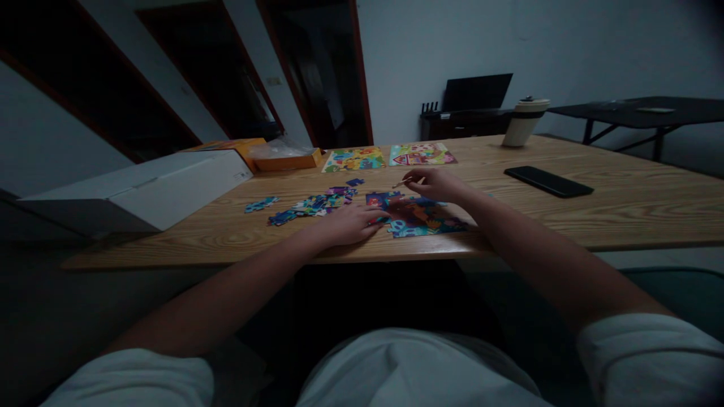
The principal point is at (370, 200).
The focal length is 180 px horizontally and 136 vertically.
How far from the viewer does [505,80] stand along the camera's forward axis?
199.9 cm

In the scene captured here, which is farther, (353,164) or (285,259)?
(353,164)

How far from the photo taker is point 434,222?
1.154 feet

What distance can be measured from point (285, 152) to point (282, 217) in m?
0.34

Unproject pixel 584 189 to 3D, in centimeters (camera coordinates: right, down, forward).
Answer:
(47.1, -3.2, 39.5)

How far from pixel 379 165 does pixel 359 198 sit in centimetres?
24.5

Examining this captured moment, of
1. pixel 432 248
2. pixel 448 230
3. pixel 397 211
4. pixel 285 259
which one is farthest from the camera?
pixel 397 211

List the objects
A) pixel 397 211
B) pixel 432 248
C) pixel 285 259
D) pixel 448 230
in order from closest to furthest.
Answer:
pixel 285 259 < pixel 432 248 < pixel 448 230 < pixel 397 211

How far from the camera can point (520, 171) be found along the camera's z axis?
1.635 ft

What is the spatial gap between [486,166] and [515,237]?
0.40 meters

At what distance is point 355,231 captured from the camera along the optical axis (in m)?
0.29

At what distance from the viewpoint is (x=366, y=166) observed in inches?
25.40

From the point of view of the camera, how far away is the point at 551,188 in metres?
0.41

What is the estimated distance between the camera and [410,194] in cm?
45.2

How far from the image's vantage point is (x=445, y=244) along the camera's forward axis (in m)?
0.31

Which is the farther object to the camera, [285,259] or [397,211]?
[397,211]

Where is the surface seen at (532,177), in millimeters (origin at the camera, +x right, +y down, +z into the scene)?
(415, -76, 461)

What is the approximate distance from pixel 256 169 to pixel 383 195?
533 millimetres

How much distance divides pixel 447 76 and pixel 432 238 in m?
2.70

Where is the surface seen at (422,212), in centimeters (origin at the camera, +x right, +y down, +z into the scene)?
(10.9, 3.5, 38.1)

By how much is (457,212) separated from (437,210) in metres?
0.04

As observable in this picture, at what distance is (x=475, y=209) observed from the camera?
11.15 inches
